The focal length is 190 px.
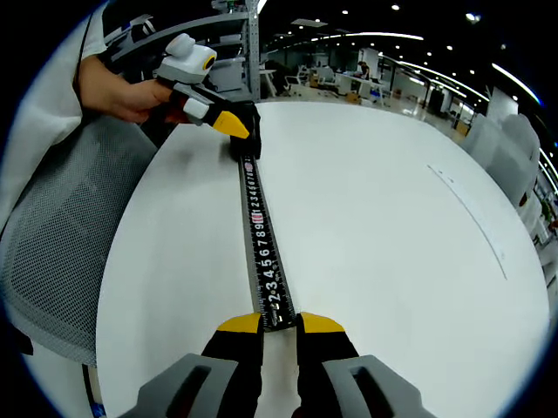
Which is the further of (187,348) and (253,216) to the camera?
(253,216)

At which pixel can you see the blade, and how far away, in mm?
[259,235], 163 mm

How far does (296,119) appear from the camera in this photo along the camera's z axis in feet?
1.326

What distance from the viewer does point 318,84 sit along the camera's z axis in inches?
152.93

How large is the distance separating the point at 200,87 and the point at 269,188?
0.210m

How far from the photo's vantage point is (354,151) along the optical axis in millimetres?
288

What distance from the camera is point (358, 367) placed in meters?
0.047

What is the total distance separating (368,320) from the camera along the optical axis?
0.407ft

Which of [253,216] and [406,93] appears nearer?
[253,216]

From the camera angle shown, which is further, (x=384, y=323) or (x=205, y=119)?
(x=205, y=119)

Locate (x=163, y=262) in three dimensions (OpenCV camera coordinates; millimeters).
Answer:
(-119, 43, 157)

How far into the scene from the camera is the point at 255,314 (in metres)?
0.097

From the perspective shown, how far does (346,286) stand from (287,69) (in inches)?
202.40

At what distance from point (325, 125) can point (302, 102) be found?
275 mm

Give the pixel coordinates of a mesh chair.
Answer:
(61, 261)

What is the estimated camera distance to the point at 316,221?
190mm

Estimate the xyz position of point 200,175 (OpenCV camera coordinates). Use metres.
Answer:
(-0.122, -0.068, 0.253)

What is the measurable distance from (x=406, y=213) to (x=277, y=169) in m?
0.185

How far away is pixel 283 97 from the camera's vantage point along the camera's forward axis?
11.092 ft
